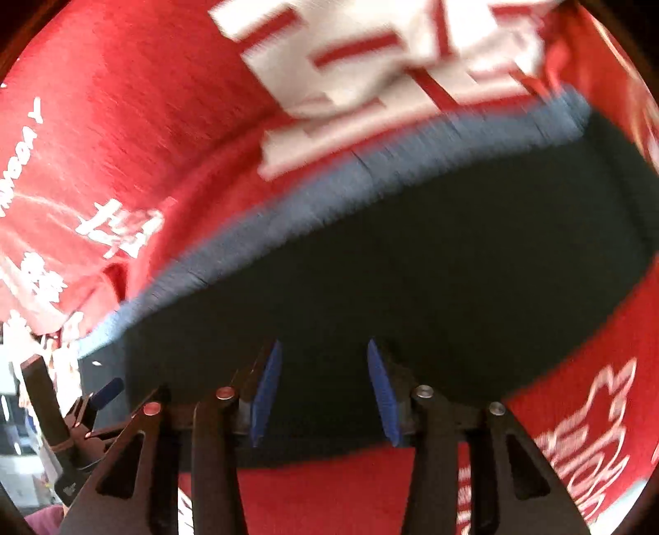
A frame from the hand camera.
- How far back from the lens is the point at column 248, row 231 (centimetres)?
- Somewhere near 17.1 centimetres.
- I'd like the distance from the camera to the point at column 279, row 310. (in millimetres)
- Somewhere near 159 millimetres.
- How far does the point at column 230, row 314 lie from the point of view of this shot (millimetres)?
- I'd say 174 millimetres.
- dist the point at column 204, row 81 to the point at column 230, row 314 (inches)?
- Roughly 7.5 inches in a straight line.
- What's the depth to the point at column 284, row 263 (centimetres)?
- Somewhere near 16.1 centimetres.
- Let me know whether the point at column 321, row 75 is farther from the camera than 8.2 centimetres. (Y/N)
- Y
